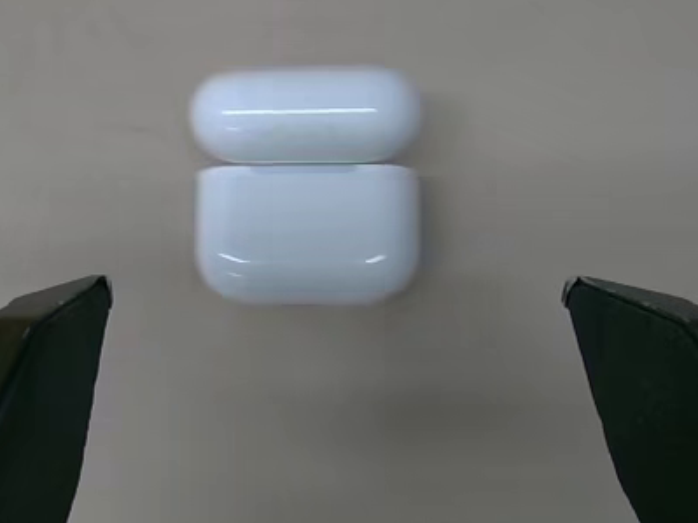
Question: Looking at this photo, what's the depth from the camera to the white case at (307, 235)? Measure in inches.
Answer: Roughly 6 inches

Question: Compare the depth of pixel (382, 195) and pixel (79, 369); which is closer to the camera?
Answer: Pixel (79, 369)

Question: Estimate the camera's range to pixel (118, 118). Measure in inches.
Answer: Roughly 7 inches

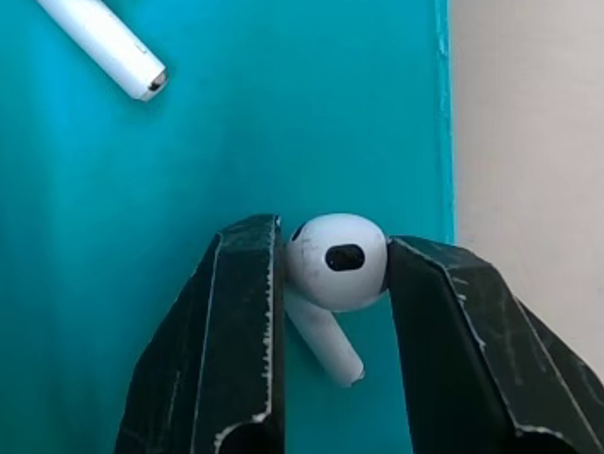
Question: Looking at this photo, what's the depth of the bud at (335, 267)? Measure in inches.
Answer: Roughly 4 inches

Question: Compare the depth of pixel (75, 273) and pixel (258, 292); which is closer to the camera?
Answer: Pixel (258, 292)

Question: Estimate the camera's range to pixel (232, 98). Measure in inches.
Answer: Roughly 4 inches

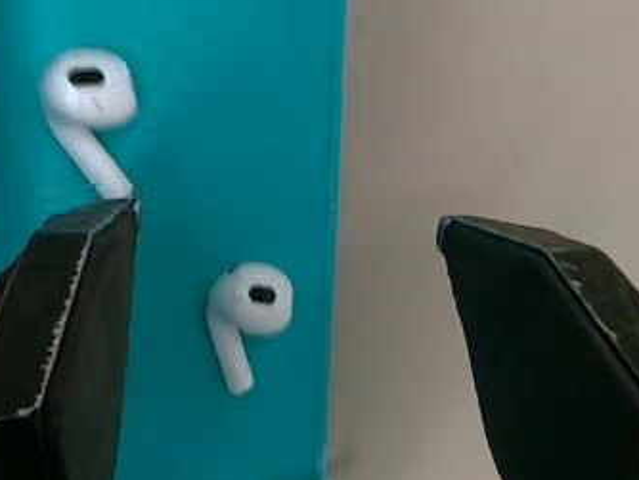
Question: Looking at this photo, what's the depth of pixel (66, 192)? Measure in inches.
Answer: Roughly 6 inches

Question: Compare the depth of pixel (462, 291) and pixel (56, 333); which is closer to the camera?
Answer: Pixel (56, 333)

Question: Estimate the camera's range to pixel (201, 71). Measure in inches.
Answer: Roughly 6 inches

